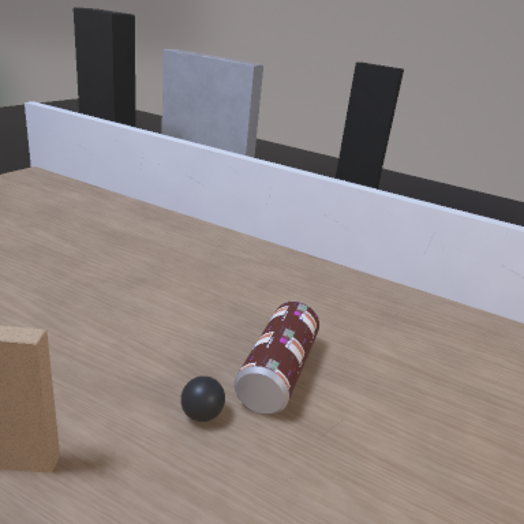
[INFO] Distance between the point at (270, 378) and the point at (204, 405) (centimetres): 6.2
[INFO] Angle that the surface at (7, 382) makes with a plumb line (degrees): 0
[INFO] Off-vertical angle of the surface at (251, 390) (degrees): 0
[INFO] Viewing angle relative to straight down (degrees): 63
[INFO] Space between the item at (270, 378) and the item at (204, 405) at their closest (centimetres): 1.2
